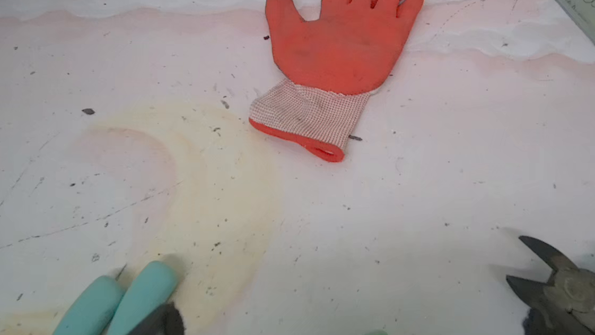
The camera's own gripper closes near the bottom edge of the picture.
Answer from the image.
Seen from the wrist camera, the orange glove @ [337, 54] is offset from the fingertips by 1 cm left.
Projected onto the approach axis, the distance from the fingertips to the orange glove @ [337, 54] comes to 19 cm.
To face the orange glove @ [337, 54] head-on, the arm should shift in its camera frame up.
